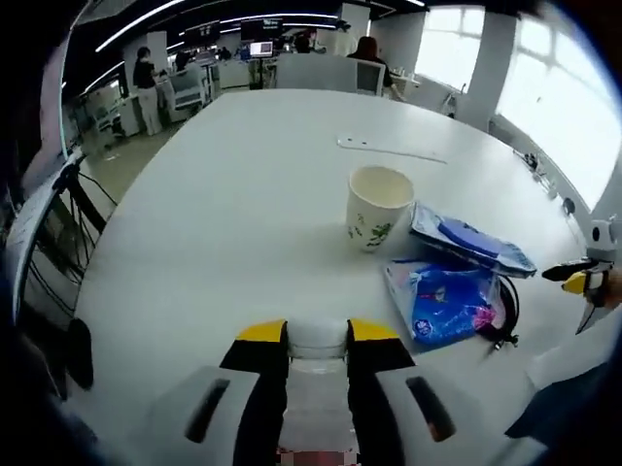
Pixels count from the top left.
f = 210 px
the bare white table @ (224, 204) distance from the white cap @ (317, 342) (meters): 0.245
the flat white strip/the paper cup farther from lens: flat white strip
true width of the paper cup (meters): 0.056
the white cap/the bare white table closer to camera: white cap
